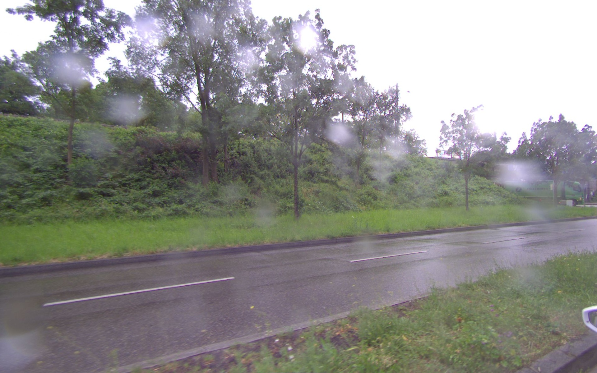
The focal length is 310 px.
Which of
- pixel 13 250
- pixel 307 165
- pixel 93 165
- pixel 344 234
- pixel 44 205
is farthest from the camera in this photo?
pixel 307 165

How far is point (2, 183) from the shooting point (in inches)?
554

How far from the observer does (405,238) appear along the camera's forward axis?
13.7m

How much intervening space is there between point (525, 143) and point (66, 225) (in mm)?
37413

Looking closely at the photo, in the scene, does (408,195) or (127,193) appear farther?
(408,195)

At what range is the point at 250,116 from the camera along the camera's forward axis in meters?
11.5

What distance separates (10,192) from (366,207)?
18639mm

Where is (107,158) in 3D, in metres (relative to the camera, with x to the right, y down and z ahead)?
(-11.50, -1.74, 18.16)

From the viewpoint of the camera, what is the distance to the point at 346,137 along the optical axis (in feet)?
43.9

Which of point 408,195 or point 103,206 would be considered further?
point 408,195

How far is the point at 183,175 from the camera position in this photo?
17.9 meters

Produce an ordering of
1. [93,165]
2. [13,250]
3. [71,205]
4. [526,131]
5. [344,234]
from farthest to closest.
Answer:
[526,131] > [93,165] > [71,205] > [344,234] > [13,250]

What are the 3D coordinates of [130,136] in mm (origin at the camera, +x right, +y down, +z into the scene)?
(-11573, -3408, 20802)

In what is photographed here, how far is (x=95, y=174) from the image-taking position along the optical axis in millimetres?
16819

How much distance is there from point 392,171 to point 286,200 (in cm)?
1316

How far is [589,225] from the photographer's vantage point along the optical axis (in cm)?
1555

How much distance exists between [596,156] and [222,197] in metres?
33.4

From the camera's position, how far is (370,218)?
15.8 m

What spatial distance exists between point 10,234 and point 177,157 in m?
11.3

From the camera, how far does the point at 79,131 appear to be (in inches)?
762

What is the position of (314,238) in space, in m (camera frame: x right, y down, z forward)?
(0.48, 1.70, 10.80)

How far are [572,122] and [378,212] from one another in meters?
25.1

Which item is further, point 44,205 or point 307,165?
point 307,165
